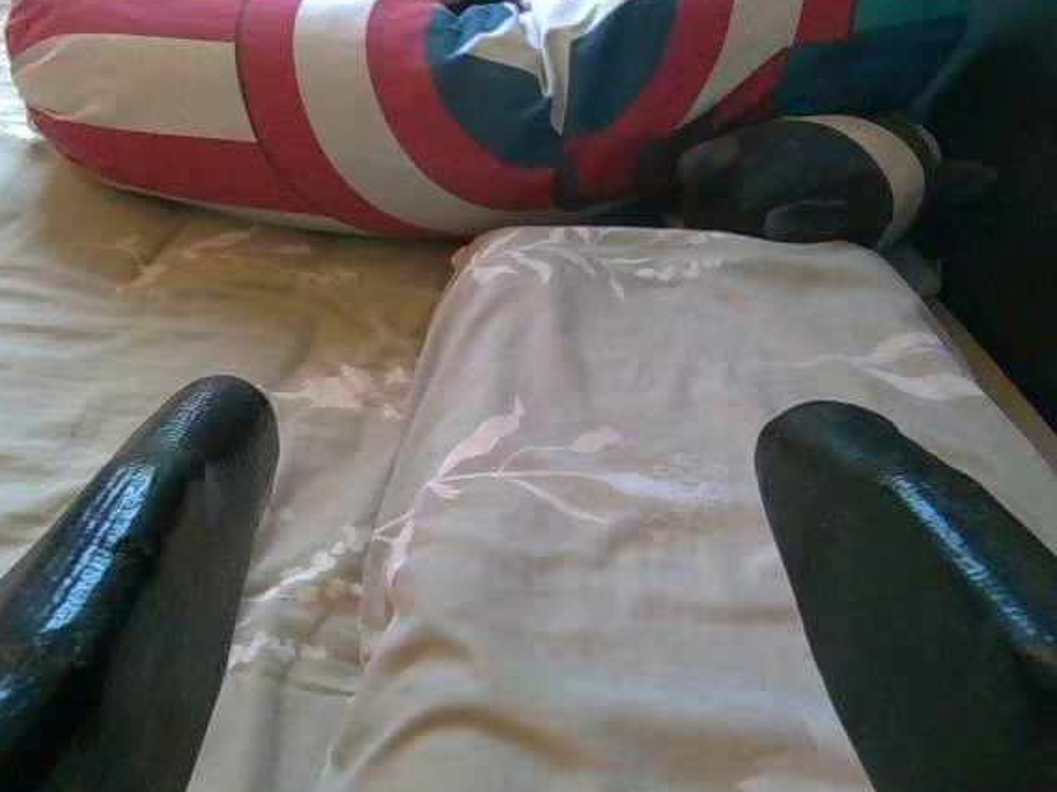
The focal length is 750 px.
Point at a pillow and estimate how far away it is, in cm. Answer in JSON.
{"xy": [269, 98], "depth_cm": 60.2}
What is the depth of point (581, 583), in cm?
34.8
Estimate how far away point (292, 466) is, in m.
0.517
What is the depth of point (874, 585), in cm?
7.7
